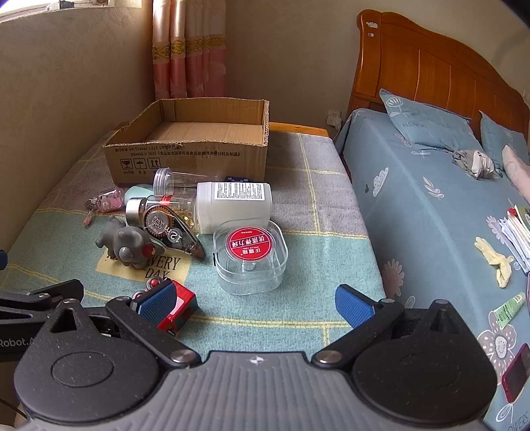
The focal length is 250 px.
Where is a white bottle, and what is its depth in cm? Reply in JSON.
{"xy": [235, 206], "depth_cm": 26.2}
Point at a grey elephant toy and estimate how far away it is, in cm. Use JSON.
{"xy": [128, 247], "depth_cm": 22.7}
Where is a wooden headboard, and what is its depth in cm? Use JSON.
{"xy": [431, 73], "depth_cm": 94.4}
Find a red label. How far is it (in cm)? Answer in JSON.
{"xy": [250, 259], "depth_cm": 23.5}
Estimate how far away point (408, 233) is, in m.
0.641
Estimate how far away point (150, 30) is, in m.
0.560
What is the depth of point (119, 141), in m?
0.341
